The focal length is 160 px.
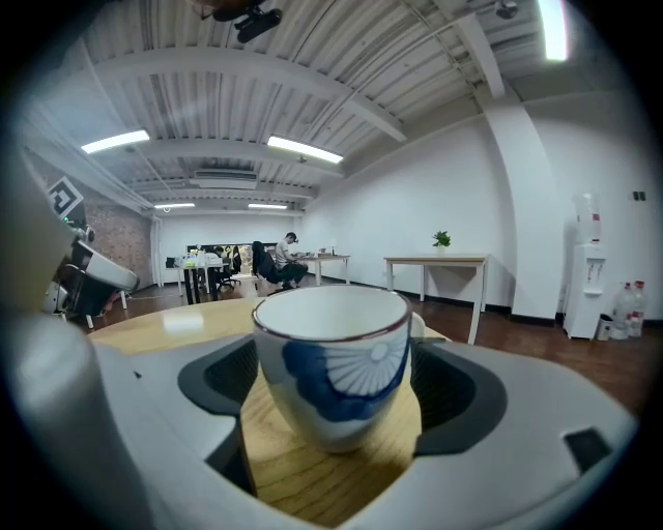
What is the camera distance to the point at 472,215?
157.9cm

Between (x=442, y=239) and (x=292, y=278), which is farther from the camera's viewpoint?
(x=292, y=278)

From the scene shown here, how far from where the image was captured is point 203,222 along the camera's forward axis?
13.738ft

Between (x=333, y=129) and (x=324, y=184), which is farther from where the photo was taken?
(x=324, y=184)

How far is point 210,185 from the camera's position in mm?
2910

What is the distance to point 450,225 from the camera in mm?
1856

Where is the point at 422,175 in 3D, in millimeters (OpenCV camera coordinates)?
(1404, -1352, 2056)

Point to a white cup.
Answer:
[333,352]

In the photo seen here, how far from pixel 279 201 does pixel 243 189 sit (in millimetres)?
1680

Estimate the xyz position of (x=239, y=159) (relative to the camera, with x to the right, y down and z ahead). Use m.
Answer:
(-1.960, -2.203, 2.735)

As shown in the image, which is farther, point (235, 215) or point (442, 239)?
point (235, 215)

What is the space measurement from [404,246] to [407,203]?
72.8cm

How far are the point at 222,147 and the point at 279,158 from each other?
1.05m

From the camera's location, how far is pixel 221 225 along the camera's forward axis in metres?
4.50

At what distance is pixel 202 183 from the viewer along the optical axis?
2712 mm

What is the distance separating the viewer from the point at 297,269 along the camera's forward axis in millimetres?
2864

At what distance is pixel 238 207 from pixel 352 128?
4150 mm

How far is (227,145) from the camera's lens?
6.705ft
